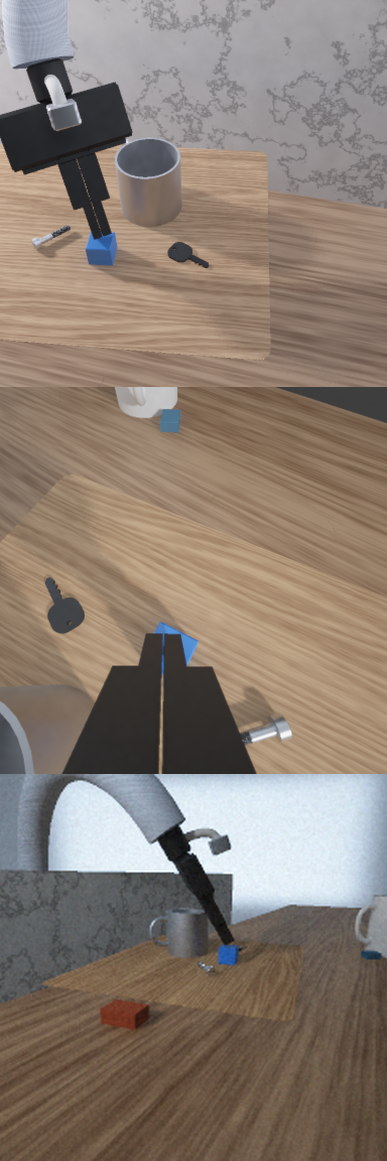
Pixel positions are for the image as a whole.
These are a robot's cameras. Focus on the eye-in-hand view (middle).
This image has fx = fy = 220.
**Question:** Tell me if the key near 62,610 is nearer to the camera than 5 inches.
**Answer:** nope

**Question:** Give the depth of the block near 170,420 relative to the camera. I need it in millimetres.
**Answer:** 272 millimetres.

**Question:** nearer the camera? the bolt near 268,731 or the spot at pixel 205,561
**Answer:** The nearer one is the bolt near 268,731.

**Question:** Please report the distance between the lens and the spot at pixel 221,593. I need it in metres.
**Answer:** It's about 0.197 metres away.

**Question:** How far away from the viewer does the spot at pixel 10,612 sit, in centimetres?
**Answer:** Maybe 17.9 centimetres.

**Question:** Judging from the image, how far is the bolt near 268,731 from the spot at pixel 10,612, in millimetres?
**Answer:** About 220 millimetres, straight-line.

